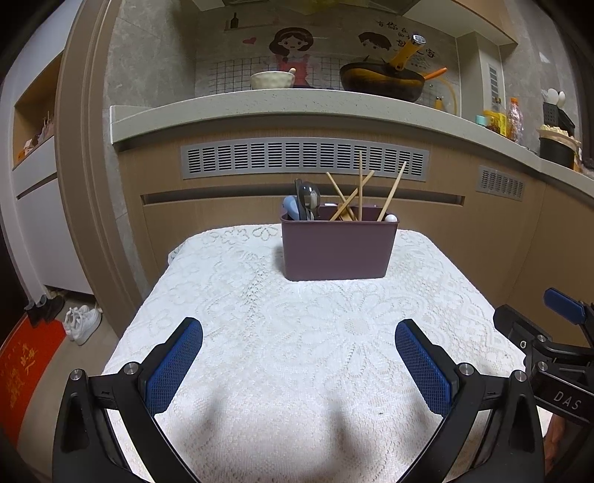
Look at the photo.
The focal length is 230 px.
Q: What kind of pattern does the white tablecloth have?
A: It has a lacy, floral pattern.
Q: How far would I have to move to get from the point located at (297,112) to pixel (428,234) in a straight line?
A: That's roughly 46.0 cm.
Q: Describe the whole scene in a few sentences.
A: A table with a white cloth stands in front of a kitchen counter, with a purple-brown bin of utensils and wooden sticks on it. A pan and a bowl sit on the counter behind, and shoes lie on the floor to the left. Black gripper jaws with blue pads reach in from the bottom of the view.
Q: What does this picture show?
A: It shows a gripper's view of a cloth-covered table holding a bin of utensils in a kitchen.
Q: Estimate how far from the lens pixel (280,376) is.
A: Depth: 21.9 cm.
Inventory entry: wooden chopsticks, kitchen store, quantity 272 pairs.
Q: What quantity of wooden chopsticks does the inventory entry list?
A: The entry lists 272 pairs.
